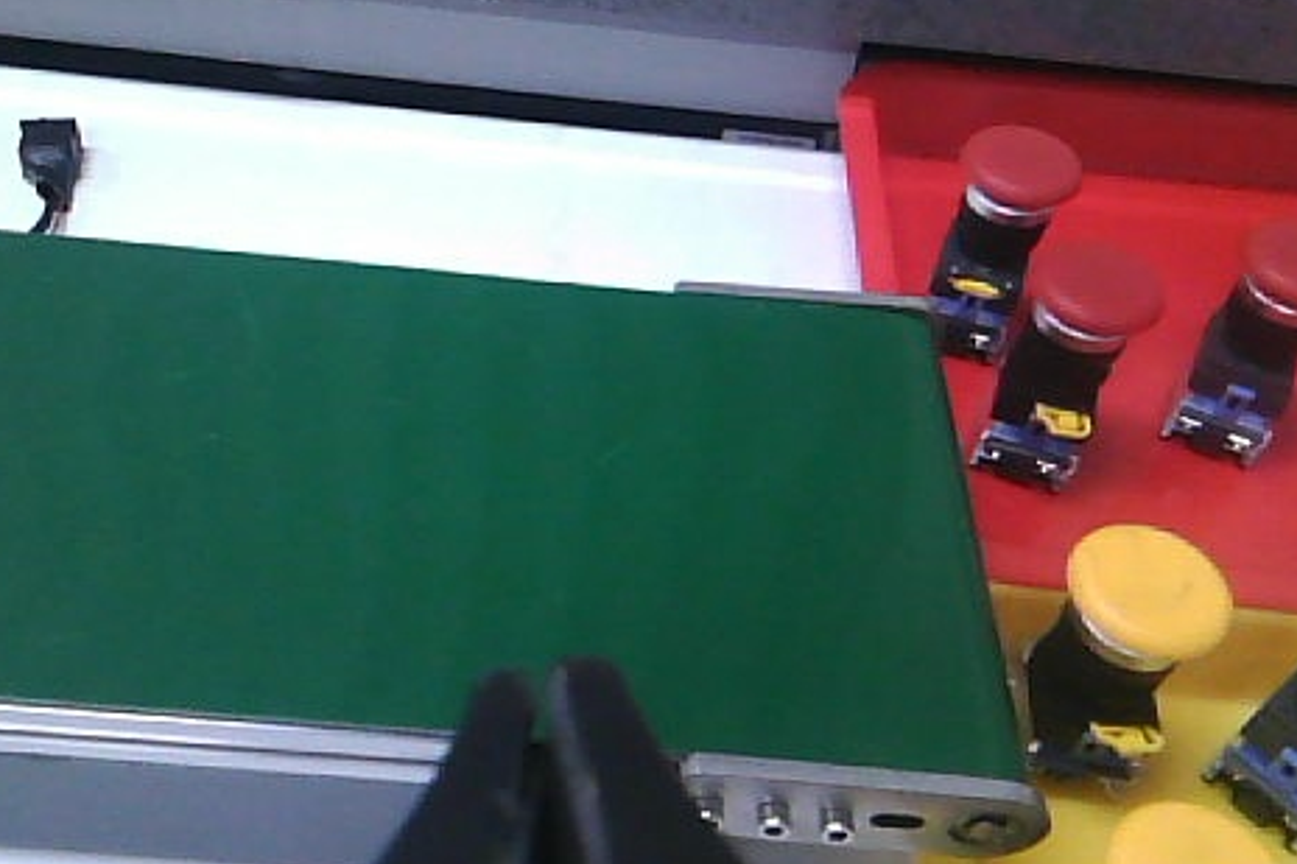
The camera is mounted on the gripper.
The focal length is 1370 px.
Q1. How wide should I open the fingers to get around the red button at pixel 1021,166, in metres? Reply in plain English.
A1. That'd be about 0.036 meters.

